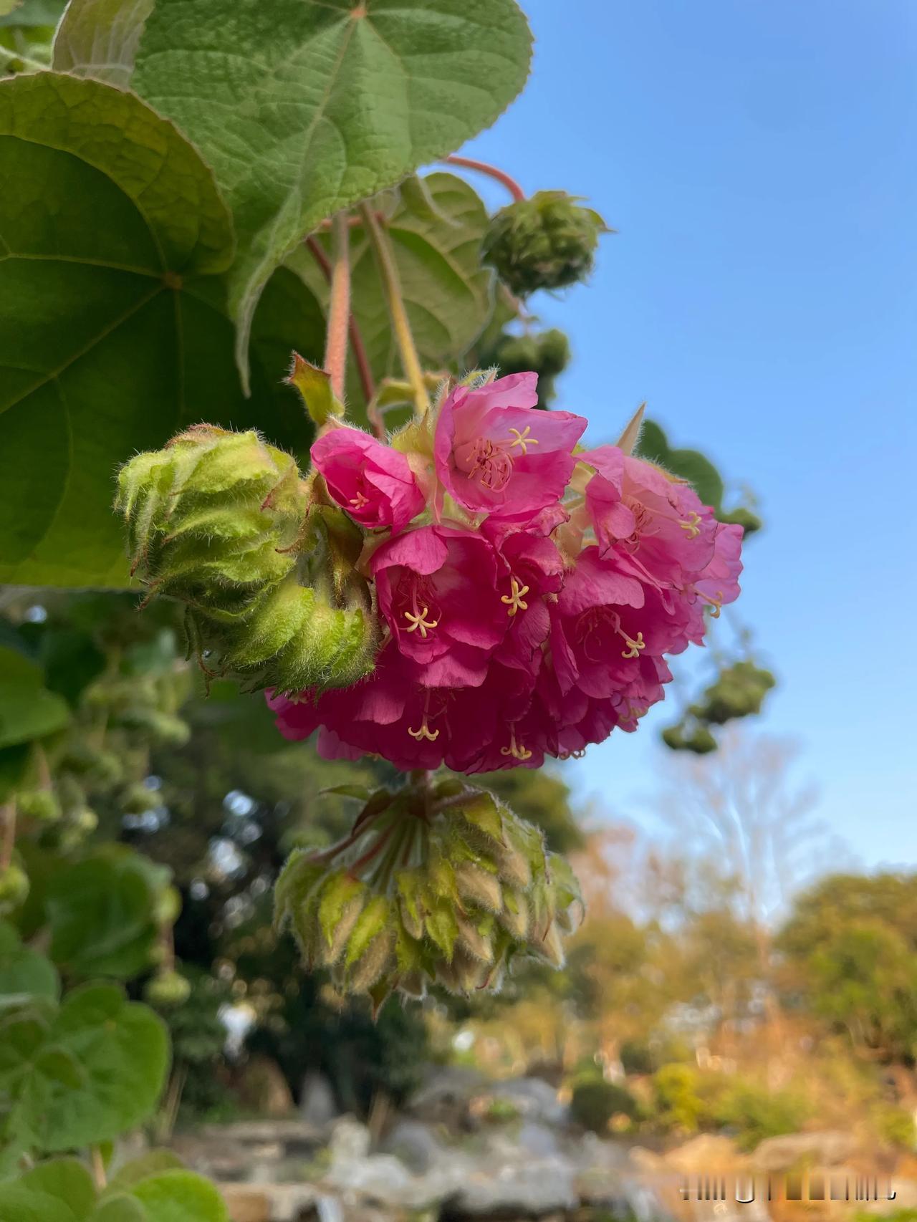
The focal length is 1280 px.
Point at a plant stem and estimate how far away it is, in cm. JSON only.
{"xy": [397, 309], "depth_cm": 31.0}
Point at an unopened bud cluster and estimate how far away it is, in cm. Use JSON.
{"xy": [430, 896], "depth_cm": 27.2}
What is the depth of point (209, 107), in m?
0.286
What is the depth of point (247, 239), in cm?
29.2
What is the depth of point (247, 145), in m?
0.287
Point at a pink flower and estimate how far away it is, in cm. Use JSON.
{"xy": [515, 590], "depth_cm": 23.5}
